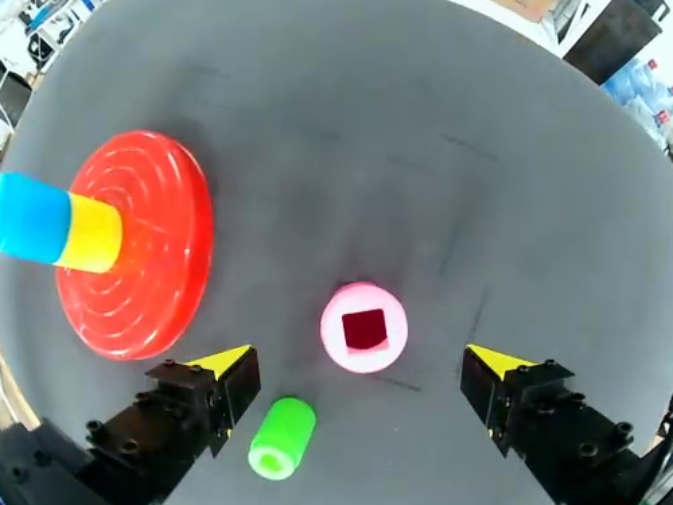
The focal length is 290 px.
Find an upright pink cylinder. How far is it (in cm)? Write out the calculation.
Location: (362, 322)
Edges: (364, 283), (364, 372)
Size in pixels = 372 - 283 = 89 px
True size ≈ 3.6 cm
Distance from the camera = focal length × true size / size in pixels = 290 × 3.6 / 89 = 11.7 cm
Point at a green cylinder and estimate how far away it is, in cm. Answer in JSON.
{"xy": [281, 436], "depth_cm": 11.1}
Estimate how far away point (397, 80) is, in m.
0.18
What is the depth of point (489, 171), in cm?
17.8
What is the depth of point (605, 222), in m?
0.18
